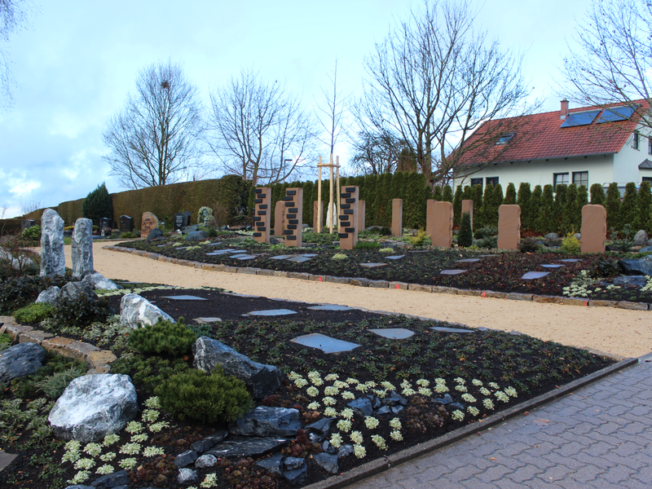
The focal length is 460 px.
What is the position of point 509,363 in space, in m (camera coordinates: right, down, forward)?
(1.62, 1.05, 4.04)

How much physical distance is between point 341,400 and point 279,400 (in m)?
0.43

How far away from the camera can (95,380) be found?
9.78 feet

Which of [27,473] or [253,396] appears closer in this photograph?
[27,473]

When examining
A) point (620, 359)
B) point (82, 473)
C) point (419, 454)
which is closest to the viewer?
point (82, 473)

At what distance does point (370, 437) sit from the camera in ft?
9.41

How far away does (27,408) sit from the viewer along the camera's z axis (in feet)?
9.97

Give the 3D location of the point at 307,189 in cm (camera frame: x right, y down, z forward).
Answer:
(-95, -284, 2370)

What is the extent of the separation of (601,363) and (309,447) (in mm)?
3375

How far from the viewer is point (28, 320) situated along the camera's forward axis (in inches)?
189

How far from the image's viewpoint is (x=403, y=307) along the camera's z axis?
6.91 meters

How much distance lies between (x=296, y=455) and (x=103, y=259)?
12837 mm

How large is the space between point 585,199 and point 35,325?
16.9 m

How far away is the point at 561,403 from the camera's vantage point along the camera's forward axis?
361cm

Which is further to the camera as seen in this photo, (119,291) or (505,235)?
(505,235)

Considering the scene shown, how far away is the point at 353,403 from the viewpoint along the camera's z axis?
314cm

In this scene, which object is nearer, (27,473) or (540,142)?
(27,473)

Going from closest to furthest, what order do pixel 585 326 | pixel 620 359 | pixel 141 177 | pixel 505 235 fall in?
pixel 620 359 → pixel 585 326 → pixel 505 235 → pixel 141 177

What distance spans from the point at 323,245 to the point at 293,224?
1096mm

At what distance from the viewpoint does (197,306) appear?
18.3 ft

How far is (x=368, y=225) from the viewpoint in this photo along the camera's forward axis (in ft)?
70.2

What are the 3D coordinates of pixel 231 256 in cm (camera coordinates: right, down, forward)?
(-248, 31, 1207)

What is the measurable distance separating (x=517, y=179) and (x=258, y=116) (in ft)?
53.9
